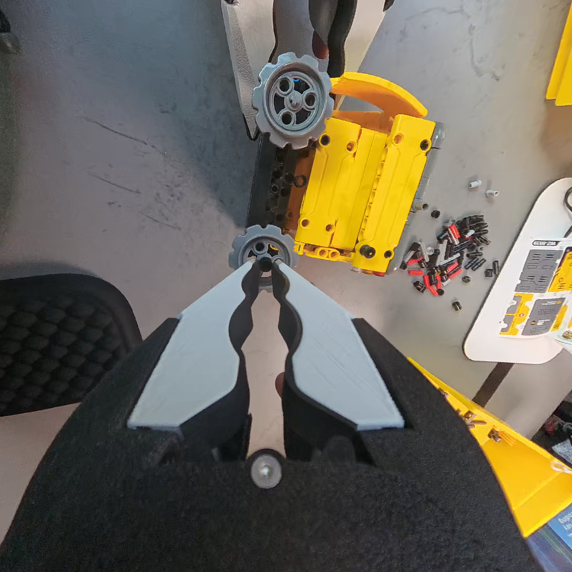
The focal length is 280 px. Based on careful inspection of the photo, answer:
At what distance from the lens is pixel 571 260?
340 millimetres

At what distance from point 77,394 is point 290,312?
0.266 m

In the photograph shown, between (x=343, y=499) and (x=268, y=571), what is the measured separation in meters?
0.016

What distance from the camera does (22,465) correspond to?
0.936 feet

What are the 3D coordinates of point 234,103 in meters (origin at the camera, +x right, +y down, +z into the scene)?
(-0.041, -0.141, 0.215)

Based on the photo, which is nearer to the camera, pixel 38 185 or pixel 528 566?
pixel 528 566

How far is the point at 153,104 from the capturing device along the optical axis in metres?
0.202

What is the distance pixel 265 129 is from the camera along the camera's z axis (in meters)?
0.139

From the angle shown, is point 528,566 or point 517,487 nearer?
point 528,566

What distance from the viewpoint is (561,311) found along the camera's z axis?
37.1 centimetres

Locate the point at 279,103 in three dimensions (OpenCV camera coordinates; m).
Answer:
(-0.004, -0.090, 0.139)

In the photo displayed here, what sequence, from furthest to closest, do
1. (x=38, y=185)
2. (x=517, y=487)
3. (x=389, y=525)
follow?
(x=517, y=487)
(x=38, y=185)
(x=389, y=525)

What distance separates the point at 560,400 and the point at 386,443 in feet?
1.967

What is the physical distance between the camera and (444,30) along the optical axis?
0.764ft

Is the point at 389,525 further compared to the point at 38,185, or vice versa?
the point at 38,185

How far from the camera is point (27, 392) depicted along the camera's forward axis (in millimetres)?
238

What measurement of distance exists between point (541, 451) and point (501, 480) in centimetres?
16.7

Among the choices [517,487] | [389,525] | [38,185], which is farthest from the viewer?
[517,487]

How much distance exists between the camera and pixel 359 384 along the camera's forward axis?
0.073m

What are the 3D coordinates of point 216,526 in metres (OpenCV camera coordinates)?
(-0.011, 0.038, 0.044)

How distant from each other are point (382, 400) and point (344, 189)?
0.139 m

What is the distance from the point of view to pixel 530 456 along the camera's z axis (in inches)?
16.49
